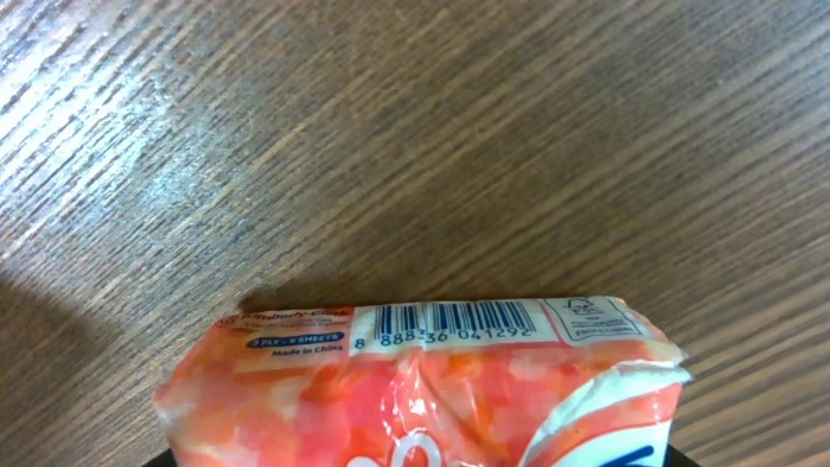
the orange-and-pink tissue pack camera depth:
0.062 meters
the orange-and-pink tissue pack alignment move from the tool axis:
Right: 0.001 meters, up: 0.026 meters
